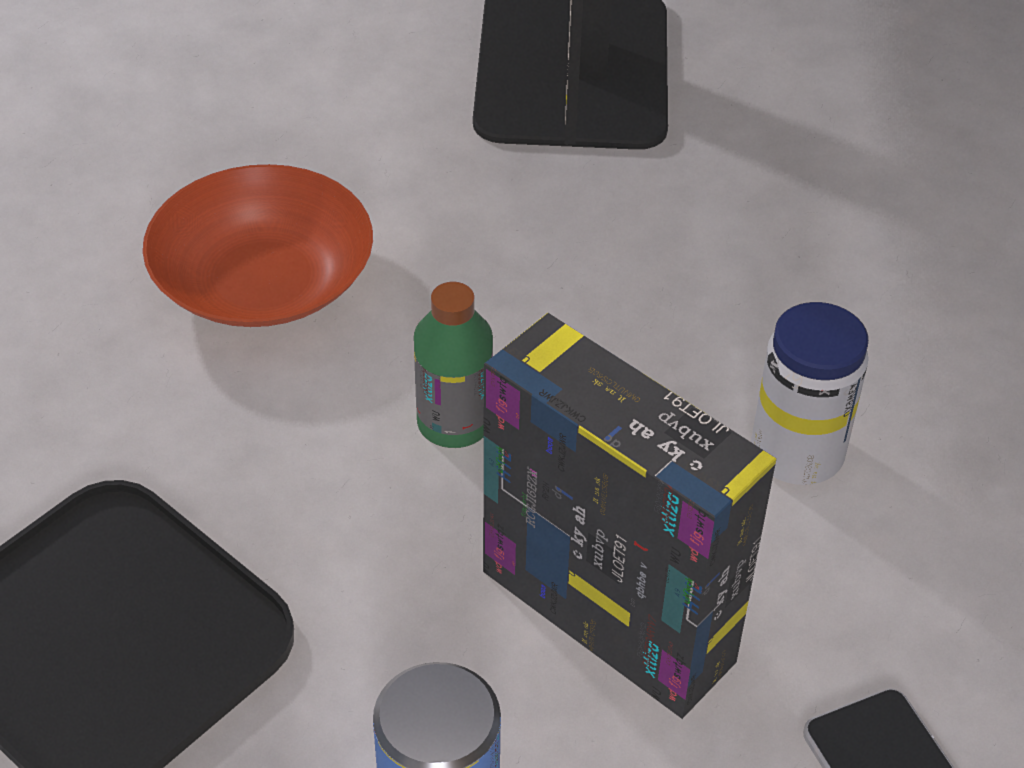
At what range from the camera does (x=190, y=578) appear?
3.981 feet

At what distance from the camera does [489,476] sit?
114.1 centimetres

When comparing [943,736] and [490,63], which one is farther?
[490,63]

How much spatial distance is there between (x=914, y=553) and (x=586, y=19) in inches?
22.16

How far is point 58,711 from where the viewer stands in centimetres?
114.2

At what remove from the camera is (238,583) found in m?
1.21

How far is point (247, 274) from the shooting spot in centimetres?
141.2

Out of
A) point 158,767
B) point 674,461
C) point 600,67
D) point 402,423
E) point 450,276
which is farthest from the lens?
point 600,67

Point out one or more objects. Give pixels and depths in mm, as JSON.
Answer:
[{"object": "jar", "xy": [811, 391], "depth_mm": 1200}, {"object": "box", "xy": [620, 511], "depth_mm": 1055}]

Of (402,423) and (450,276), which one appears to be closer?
(402,423)

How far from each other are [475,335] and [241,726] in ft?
1.01

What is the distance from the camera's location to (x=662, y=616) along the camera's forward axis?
3.578 ft

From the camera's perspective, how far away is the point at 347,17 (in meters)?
1.65

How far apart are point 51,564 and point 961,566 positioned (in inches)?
24.80

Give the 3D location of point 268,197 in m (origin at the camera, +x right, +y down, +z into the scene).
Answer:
(-0.199, -0.152, 1.448)

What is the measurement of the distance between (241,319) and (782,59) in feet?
1.93

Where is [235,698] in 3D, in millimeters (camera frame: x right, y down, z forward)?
(-178, 203, 1143)

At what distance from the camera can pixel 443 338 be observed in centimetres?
122.8
